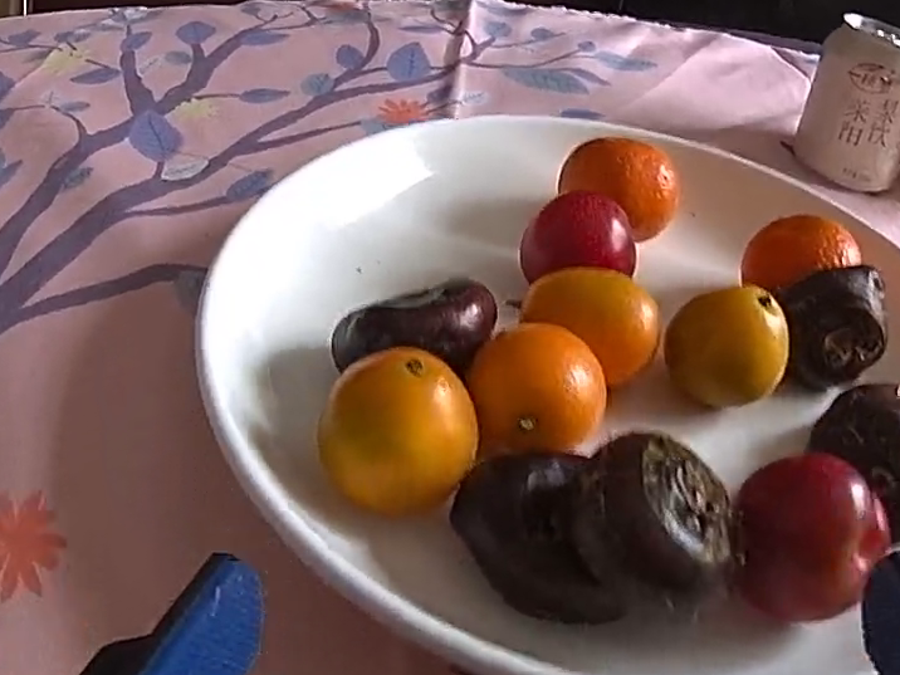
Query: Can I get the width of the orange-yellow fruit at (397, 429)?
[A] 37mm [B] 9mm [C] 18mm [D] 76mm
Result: A
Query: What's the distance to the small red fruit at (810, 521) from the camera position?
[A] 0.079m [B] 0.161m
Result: B
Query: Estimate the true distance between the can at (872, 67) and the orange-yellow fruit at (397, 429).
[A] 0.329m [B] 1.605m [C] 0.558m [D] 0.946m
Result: A
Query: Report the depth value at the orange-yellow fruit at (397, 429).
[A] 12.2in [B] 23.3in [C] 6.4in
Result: C
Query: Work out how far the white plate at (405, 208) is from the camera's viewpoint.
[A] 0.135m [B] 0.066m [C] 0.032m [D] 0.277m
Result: D
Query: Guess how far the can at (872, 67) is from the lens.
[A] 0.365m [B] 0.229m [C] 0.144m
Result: A
